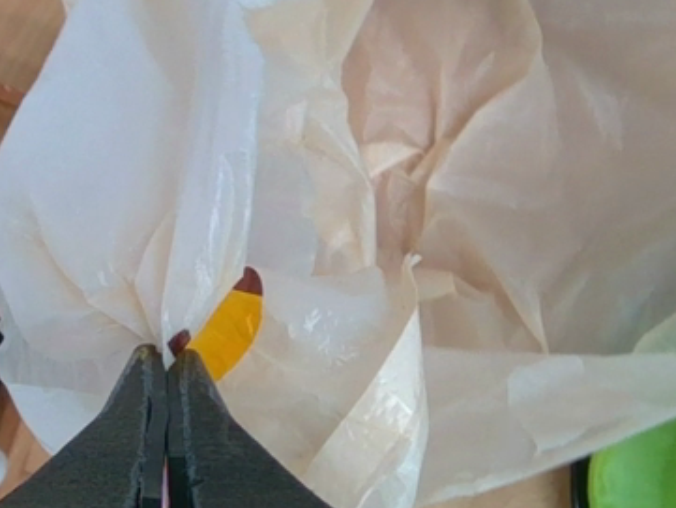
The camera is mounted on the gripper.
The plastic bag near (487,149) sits 0.35 m from the camera.
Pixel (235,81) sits 0.14 m from the camera.
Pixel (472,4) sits 0.34 m from the camera.
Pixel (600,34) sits 0.34 m from the camera.
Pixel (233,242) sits 0.14 m from the camera.
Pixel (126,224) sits 0.15 m from the camera.
